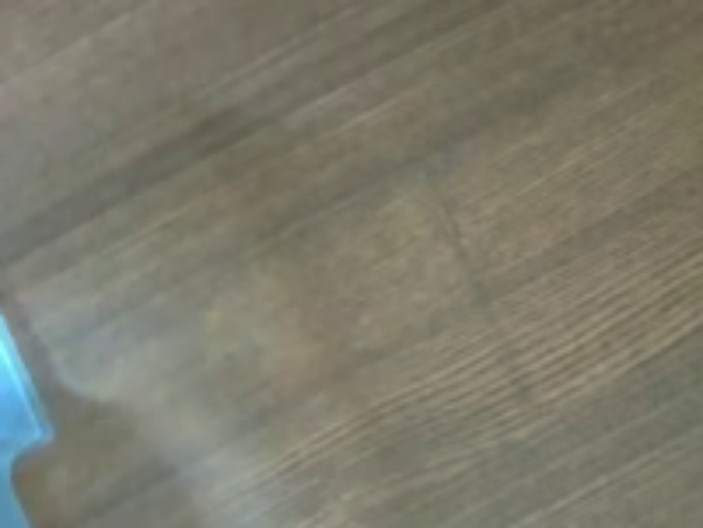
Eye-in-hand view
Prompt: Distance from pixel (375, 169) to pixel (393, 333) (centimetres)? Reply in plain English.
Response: Around 6.1 centimeters, point to point.

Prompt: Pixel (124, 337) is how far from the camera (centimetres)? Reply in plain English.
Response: That's 44.2 centimeters.

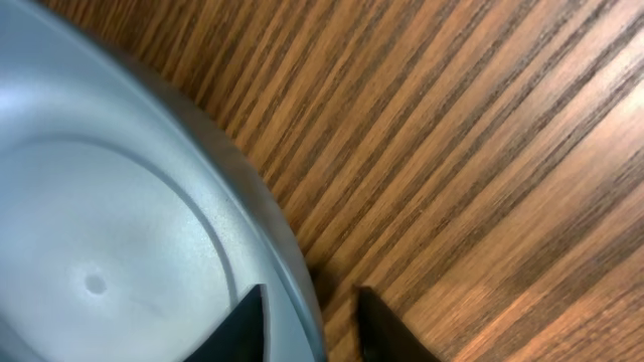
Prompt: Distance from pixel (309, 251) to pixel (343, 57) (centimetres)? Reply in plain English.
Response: Around 6.2 centimeters, point to point.

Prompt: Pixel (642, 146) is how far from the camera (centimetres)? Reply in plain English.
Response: That's 8.4 centimeters.

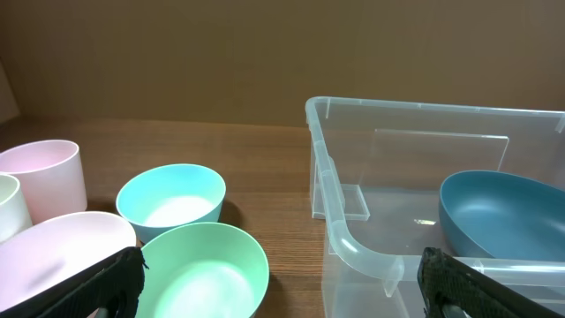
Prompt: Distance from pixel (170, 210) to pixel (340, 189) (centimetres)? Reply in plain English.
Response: Around 25.7 centimeters, point to point.

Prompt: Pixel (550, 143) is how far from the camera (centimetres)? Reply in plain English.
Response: That's 39.2 centimeters.

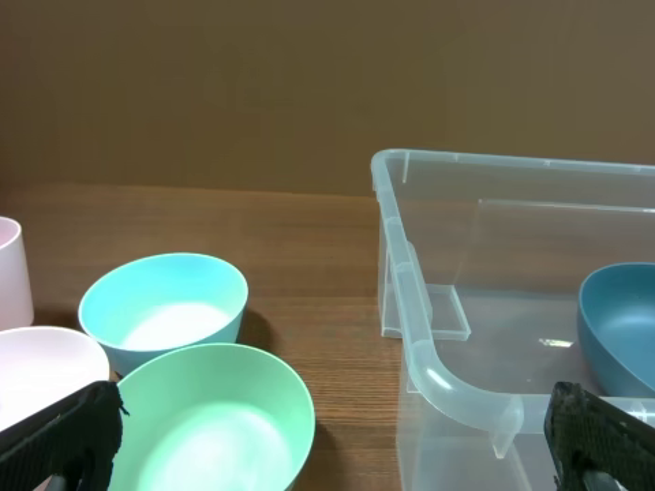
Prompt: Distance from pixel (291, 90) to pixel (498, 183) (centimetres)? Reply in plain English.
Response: Around 29.7 centimeters, point to point.

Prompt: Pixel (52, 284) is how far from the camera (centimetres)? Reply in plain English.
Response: That's 41.3 centimeters.

